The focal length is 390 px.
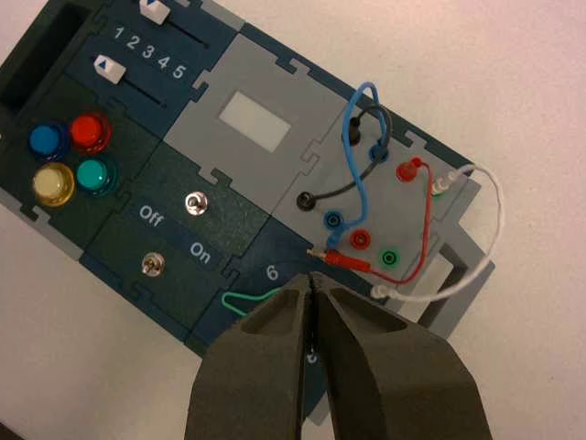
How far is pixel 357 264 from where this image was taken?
0.252 meters

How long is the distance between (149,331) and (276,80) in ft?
0.824

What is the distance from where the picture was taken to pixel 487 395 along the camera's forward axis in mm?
334

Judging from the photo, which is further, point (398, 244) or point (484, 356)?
point (484, 356)

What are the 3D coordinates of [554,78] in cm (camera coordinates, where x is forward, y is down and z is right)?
(35.4, -12.8, 23.6)

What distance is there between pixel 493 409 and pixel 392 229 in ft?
0.648

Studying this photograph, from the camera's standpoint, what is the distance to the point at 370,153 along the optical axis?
27.1 cm

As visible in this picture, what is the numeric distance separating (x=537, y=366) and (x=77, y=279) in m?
0.423

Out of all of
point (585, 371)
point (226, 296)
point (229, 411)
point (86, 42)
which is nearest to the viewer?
point (229, 411)

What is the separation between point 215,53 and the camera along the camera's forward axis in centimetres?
28.8

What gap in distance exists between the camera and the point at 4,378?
36.6cm

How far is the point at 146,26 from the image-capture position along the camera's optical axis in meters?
0.293

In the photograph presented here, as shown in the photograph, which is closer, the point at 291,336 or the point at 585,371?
the point at 291,336

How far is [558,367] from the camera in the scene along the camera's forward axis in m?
0.332

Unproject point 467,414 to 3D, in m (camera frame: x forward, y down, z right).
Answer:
(0.070, 0.035, 0.031)

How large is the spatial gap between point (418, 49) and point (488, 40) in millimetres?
63

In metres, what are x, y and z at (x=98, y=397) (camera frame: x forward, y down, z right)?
(0.357, 0.166, -0.182)

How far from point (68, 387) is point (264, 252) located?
0.251 metres

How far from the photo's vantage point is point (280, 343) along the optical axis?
83 mm

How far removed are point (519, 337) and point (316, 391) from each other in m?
0.193

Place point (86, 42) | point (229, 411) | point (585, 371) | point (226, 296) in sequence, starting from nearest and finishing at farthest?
point (229, 411)
point (226, 296)
point (86, 42)
point (585, 371)

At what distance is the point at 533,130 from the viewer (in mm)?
351
